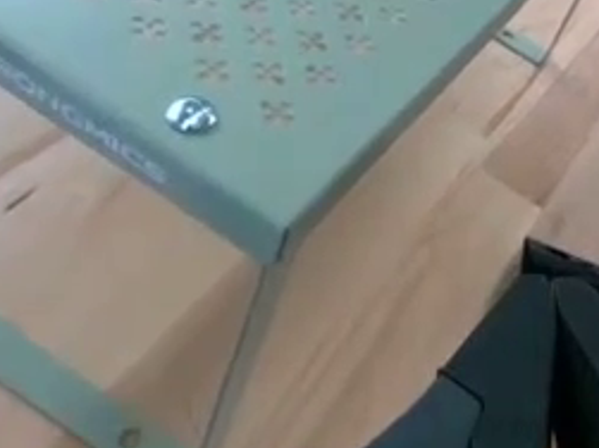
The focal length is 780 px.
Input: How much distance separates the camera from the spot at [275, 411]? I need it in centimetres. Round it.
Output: It's roughly 28 cm from the lens.
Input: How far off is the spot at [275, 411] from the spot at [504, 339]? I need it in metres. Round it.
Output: Close to 0.21 m.
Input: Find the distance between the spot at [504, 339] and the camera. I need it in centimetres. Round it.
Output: Approximately 8 cm.
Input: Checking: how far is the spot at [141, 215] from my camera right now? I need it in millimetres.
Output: Around 321 mm.
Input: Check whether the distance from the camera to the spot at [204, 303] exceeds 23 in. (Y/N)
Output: N
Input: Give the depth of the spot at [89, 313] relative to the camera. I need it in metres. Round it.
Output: Looks like 0.29 m.
